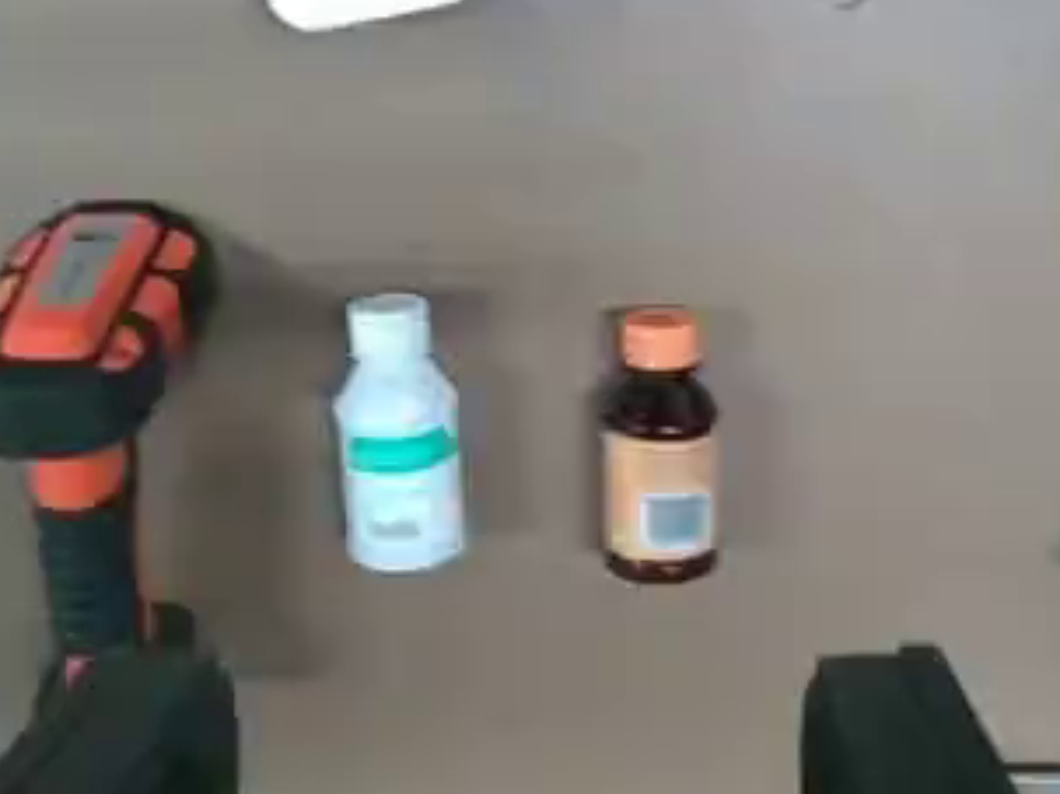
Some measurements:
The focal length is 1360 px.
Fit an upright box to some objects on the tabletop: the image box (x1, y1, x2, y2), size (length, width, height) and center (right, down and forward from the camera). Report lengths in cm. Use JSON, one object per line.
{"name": "white plastic bottle", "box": [336, 294, 465, 574], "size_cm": [10.1, 4.4, 4.4], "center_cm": [-4.7, 0.8, 52.2]}
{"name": "brown glass bottle", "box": [598, 308, 721, 584], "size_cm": [9.8, 4.2, 4.2], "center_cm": [4.9, 1.4, 51.8]}

